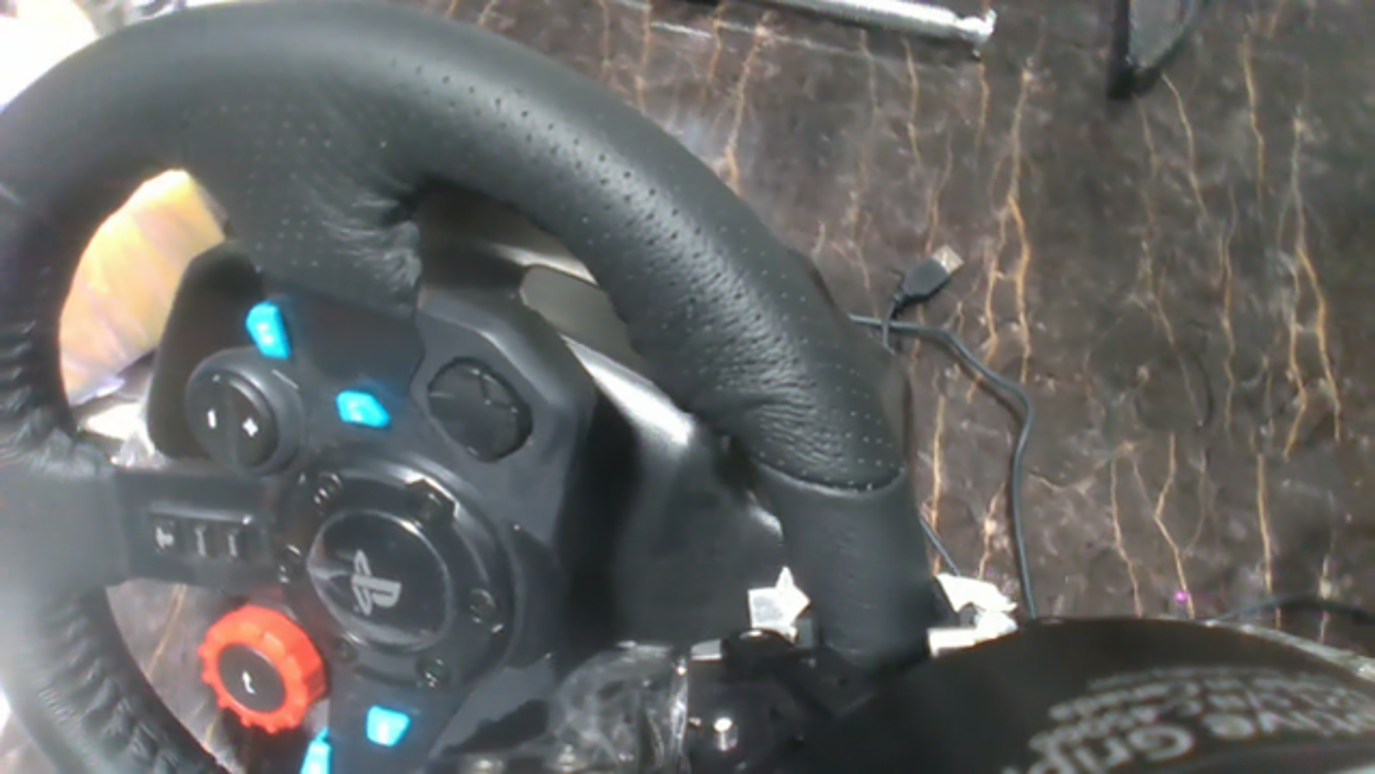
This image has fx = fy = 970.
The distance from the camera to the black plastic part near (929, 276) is 19.1 inches.
